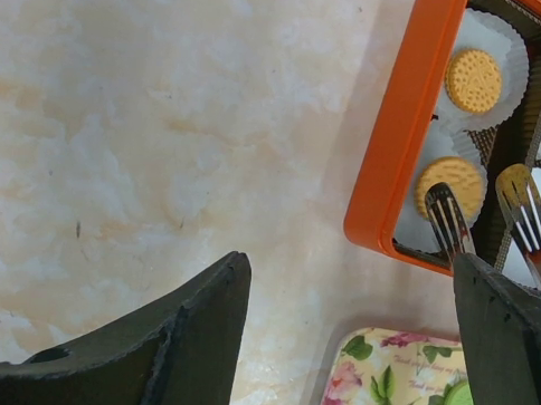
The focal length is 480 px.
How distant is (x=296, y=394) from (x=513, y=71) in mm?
293

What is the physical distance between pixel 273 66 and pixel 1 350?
0.226 meters

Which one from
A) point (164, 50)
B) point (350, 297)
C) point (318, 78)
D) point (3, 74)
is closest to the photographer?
point (3, 74)

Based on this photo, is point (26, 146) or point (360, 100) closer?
point (26, 146)

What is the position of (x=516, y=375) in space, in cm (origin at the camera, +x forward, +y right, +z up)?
(8.6, 4.7, -3.3)

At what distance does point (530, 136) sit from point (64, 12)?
0.310m

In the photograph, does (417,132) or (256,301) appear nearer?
(417,132)

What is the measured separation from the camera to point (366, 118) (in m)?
0.339

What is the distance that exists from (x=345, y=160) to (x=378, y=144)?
2.5 cm

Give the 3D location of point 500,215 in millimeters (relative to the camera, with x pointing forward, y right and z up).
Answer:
(348, 176, -10)

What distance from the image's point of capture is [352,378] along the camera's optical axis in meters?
0.350

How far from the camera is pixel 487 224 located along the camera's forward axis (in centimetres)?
34.6

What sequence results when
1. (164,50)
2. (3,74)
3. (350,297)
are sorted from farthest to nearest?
(350,297)
(164,50)
(3,74)

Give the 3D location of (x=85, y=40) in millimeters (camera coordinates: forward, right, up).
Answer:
(286, -101, 90)

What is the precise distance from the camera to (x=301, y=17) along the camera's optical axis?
319 millimetres

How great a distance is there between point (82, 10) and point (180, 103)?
70 millimetres

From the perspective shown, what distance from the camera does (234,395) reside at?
328mm

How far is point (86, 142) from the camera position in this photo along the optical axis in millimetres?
290

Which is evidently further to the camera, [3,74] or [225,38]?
[225,38]

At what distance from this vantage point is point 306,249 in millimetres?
334

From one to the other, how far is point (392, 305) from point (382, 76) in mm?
171

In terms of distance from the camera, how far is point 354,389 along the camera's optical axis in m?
0.351

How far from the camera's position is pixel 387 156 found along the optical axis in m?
0.311
